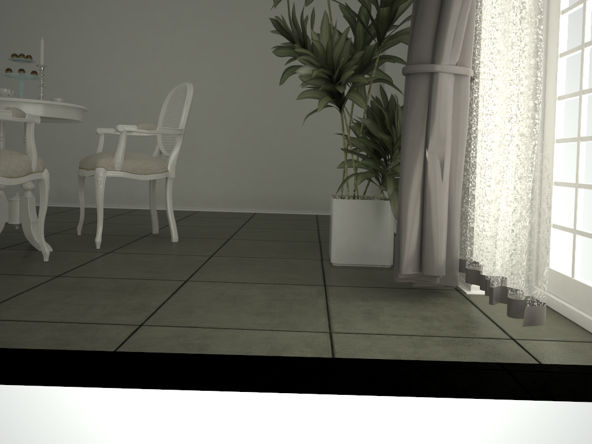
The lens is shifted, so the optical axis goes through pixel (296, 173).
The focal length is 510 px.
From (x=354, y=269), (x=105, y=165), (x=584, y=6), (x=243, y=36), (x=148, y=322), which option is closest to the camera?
(x=148, y=322)

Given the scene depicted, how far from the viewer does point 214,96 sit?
5.23 meters

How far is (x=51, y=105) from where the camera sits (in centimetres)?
274

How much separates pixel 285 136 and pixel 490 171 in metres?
3.55

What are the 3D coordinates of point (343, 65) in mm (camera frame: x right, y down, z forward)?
(235, -533, 2513)

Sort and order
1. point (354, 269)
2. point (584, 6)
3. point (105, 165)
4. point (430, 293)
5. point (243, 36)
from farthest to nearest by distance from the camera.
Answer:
1. point (243, 36)
2. point (105, 165)
3. point (354, 269)
4. point (430, 293)
5. point (584, 6)

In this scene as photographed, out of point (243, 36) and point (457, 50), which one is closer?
point (457, 50)

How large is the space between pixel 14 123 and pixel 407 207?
4737mm

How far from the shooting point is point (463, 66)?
205 centimetres

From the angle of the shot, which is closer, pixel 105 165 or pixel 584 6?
pixel 584 6

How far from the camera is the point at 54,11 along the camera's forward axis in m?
5.25

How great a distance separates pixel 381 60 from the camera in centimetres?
293

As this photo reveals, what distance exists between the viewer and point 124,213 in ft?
15.8

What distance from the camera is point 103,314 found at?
1.77m

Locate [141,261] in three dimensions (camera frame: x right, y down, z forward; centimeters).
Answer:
(-80, 46, 266)

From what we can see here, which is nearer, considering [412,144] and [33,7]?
[412,144]

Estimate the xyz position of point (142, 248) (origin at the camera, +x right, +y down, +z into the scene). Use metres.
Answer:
(-0.91, 0.45, 3.03)

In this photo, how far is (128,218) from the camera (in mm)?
4435

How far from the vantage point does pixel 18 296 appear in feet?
6.40

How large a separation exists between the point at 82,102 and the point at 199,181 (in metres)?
1.45

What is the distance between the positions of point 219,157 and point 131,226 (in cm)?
150

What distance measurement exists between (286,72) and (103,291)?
1497mm

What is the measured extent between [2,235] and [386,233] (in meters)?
2.53
